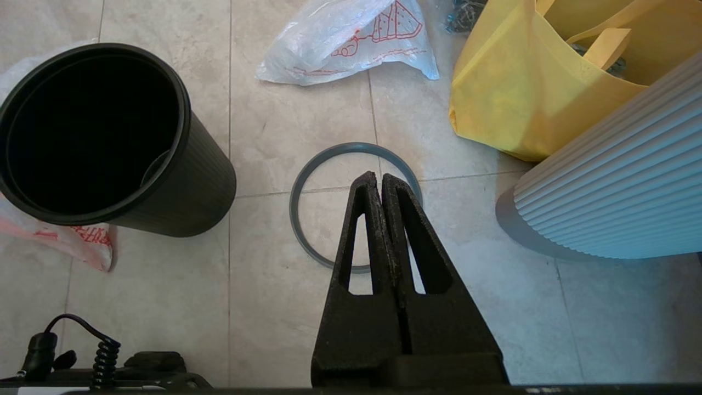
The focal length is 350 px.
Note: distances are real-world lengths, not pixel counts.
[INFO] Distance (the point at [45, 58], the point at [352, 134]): 71.2 centimetres
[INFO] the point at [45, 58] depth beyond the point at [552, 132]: 26.1 centimetres
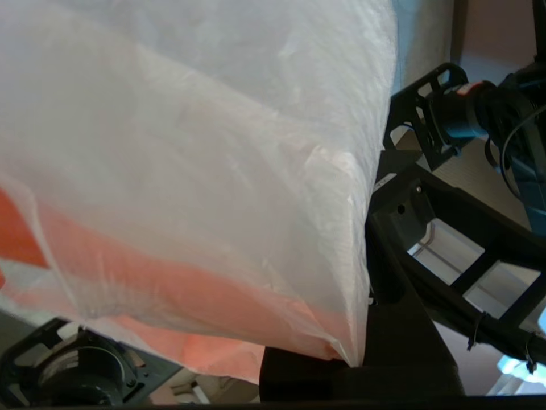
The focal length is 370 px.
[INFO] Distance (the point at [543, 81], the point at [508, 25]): 87.6 centimetres
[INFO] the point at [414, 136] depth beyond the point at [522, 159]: 11.1 centimetres
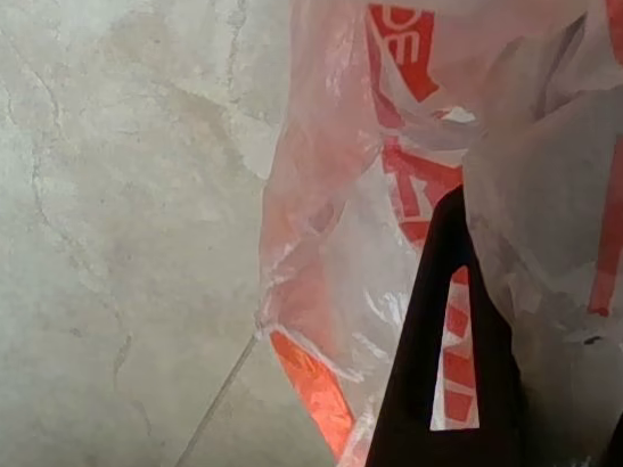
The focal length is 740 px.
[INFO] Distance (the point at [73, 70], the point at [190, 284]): 13.8 centimetres
